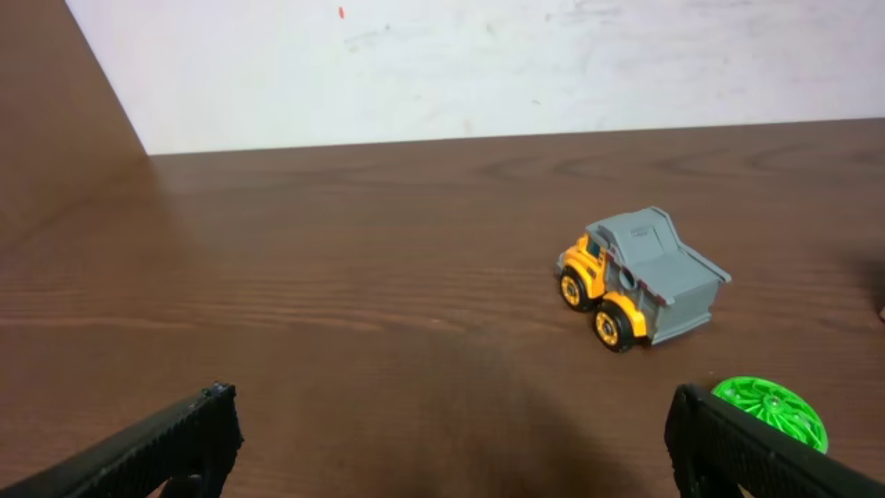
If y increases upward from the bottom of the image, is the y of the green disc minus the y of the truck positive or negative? negative
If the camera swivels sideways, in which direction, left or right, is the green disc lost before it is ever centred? left
